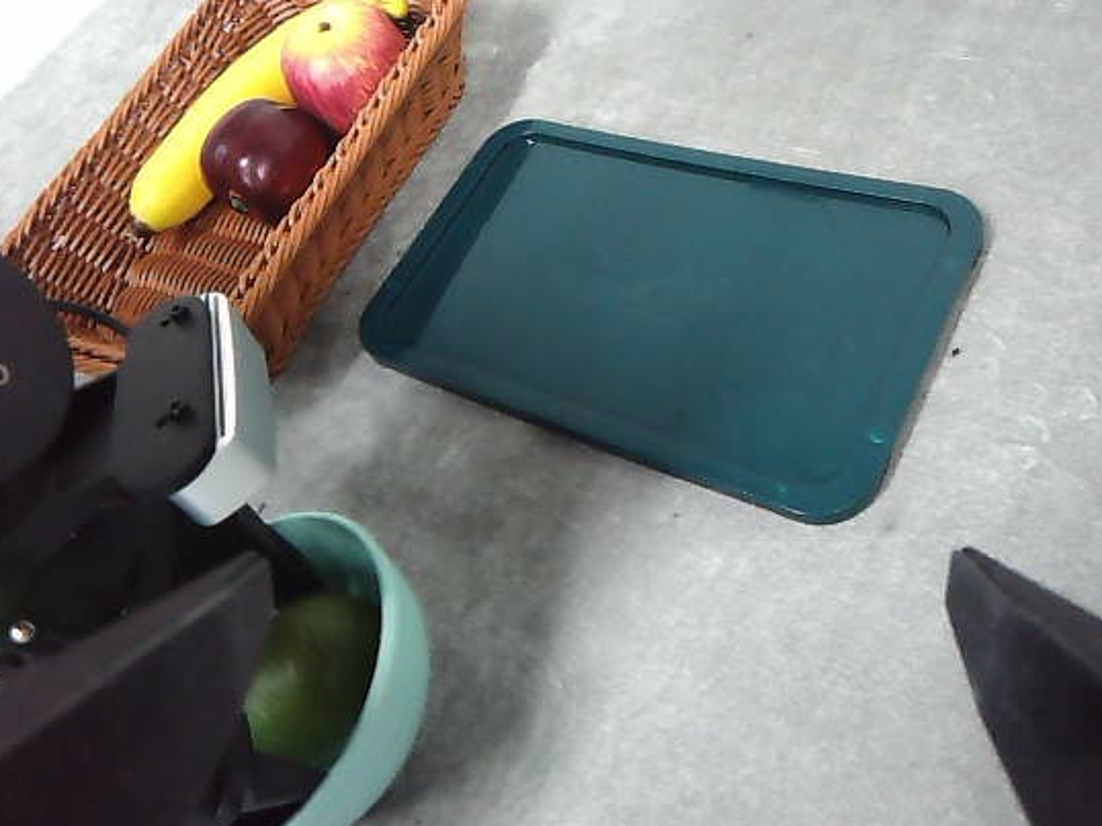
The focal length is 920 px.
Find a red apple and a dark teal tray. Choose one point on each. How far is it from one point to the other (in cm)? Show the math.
Red apple: pixel (349, 42), depth ~ 48.4 cm
Dark teal tray: pixel (722, 318), depth ~ 40.4 cm
Offset in the image plane ~ 23.7 cm
Depth offset = 48.4 - 40.4 = 8.0 cm
Distance = sqrt(offset in the image plane**2 + depth offset**2) = sqrt(23.7**2 + 8.0**2) = 25.0 cm
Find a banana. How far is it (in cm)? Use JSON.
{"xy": [171, 191], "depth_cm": 50.1}
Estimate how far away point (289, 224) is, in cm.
42.7
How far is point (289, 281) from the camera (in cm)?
44.8
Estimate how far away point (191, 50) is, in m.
0.57
